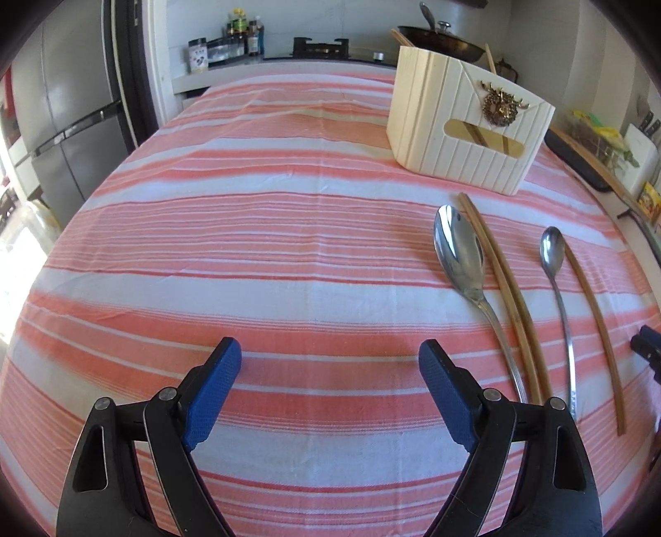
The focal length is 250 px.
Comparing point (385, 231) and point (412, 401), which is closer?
point (412, 401)

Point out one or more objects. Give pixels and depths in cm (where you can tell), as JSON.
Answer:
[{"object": "cream utensil box", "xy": [467, 123], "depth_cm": 17.4}, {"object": "fridge", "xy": [62, 103]}, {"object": "slim spoon", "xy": [555, 269]}, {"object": "large spoon", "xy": [462, 256], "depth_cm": 14.3}]

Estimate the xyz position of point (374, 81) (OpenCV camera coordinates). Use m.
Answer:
(0.105, -0.441, 0.456)

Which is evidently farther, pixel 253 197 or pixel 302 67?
pixel 302 67

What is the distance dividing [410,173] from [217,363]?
229 mm

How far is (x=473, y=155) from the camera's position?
0.197 meters

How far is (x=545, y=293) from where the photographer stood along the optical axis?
14.5 centimetres

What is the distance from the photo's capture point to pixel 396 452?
8.8cm

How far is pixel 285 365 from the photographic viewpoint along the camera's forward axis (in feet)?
0.368

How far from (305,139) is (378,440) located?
27.4 centimetres

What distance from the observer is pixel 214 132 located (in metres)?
0.270

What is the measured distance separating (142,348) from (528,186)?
0.430 metres

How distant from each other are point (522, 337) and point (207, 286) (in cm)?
19.3

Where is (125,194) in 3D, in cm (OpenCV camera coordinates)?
(-21.0, -8.2, 19.2)

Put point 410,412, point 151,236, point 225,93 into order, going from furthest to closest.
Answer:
point 225,93
point 151,236
point 410,412

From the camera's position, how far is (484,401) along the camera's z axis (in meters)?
0.064

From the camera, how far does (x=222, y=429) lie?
3.55 inches

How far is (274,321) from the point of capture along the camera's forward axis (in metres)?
0.126
